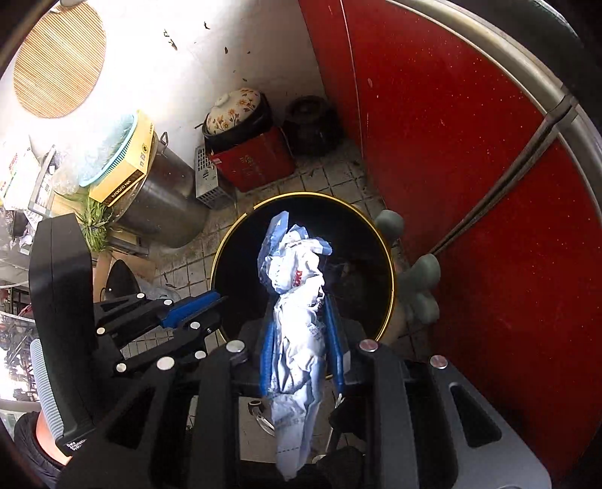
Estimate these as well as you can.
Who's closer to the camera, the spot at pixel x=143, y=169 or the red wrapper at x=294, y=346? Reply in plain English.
I can't spot any red wrapper.

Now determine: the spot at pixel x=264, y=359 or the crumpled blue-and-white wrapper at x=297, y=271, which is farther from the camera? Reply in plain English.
The crumpled blue-and-white wrapper at x=297, y=271, it's more distant.

